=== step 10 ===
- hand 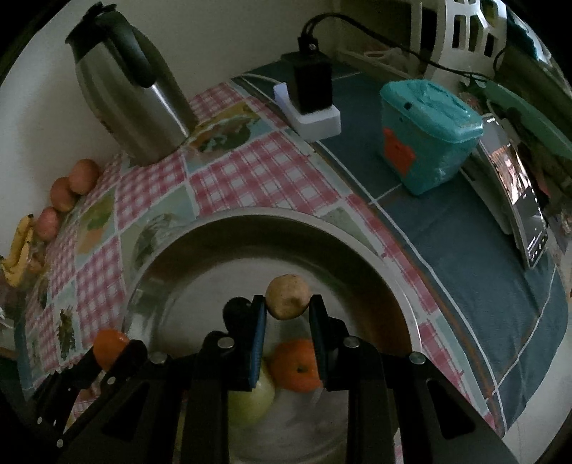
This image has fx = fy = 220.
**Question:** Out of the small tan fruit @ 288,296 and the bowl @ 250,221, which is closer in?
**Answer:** The small tan fruit.

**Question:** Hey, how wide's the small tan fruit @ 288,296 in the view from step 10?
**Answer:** Roughly 0.024 m.

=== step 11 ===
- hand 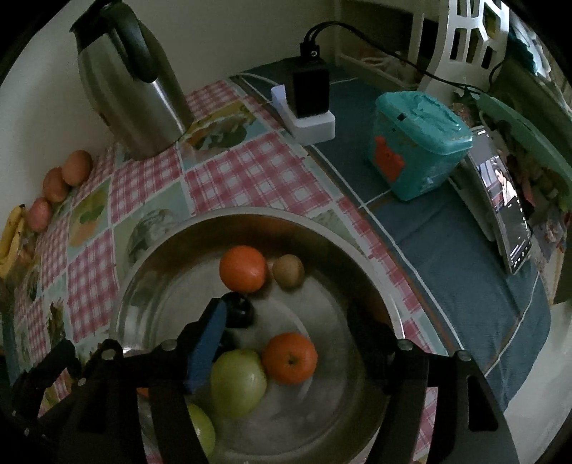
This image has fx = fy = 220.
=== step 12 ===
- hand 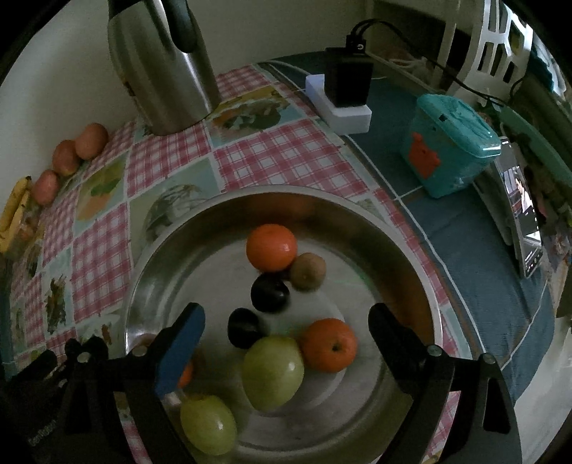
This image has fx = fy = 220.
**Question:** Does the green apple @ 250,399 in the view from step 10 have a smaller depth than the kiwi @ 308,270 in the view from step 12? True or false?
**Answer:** True.

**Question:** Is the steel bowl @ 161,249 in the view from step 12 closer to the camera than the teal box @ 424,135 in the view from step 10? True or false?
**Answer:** False.

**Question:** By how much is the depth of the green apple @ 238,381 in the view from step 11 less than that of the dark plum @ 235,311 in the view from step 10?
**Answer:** 0.029 m.

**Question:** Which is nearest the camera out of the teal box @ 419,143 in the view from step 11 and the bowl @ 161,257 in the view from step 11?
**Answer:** The teal box.

